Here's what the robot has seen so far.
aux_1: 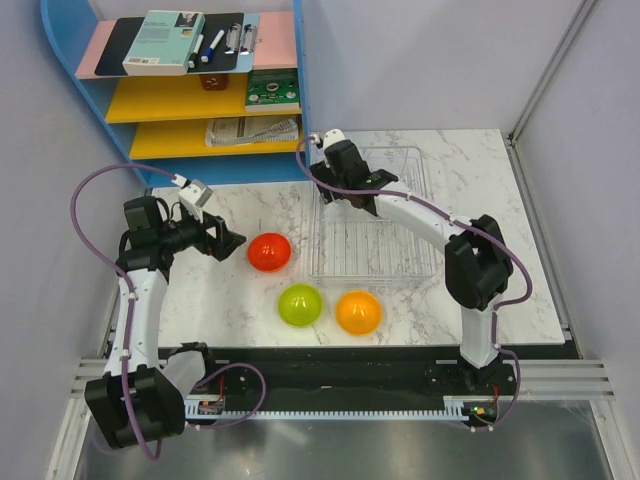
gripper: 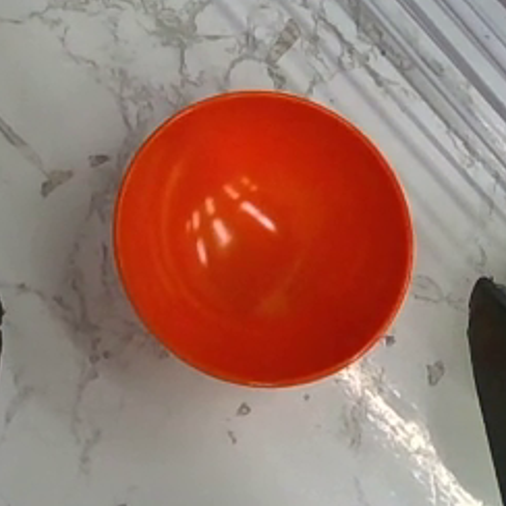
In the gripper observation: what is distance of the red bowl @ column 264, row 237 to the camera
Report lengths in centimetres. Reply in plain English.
It's roughly 33.0 cm from the lens.
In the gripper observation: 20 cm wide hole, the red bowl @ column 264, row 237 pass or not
yes
